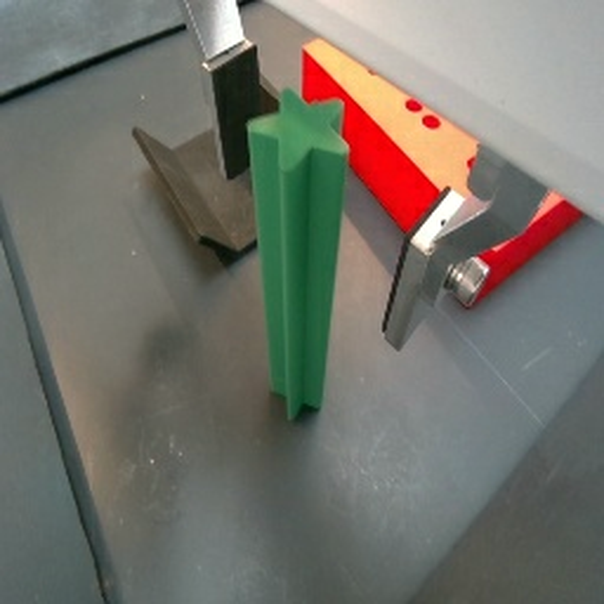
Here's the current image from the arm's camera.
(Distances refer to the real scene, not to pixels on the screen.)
For the log: distance between the spot at pixel (348, 267) and the spot at pixel (55, 159)? A rough figure will do. Spell it out. -> twenty-nine centimetres
Please tell me the depth of the spot at pixel (348, 267) as seen from the camera. A rough figure will do. Spell it out. -> twenty-nine centimetres
What's nearer the camera in this picture, the spot at pixel (499, 543) or the spot at pixel (189, 60)? -> the spot at pixel (499, 543)
